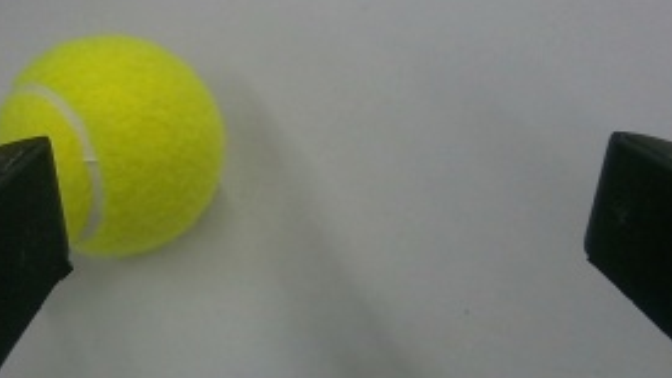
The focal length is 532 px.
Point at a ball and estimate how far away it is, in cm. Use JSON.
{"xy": [118, 140], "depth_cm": 13.5}
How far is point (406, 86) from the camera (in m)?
0.21
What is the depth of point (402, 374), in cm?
15.9
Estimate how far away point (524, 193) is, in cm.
18.9
